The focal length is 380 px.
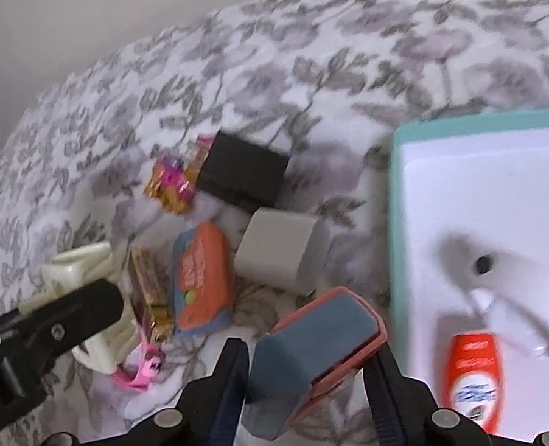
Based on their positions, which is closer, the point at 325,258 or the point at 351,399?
the point at 351,399

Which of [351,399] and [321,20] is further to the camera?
[321,20]

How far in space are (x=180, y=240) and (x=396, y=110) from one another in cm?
17.0

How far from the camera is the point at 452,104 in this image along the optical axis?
226 millimetres

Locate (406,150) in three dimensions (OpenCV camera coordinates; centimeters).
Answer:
(7.7, -4.3, 20.8)

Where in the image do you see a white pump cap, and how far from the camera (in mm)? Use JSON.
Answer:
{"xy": [526, 302], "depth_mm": 114}

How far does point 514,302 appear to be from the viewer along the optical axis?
0.393 feet

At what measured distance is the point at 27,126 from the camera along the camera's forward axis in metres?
0.636

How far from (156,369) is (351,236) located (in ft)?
0.491

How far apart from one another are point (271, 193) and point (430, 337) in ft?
0.405

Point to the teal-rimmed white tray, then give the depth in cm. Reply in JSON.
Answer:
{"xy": [398, 247], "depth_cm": 17.3}

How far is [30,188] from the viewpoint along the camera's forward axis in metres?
0.464

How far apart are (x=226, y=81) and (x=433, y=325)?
0.953 ft

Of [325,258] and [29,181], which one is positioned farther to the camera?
[29,181]

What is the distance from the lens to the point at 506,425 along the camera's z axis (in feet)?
0.421

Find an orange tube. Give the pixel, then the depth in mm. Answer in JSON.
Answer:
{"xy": [475, 369], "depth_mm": 132}

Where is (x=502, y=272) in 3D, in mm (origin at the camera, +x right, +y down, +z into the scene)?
(89, 18, 127)

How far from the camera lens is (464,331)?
159 mm

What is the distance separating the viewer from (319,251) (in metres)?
0.206

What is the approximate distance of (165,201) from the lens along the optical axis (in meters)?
0.292
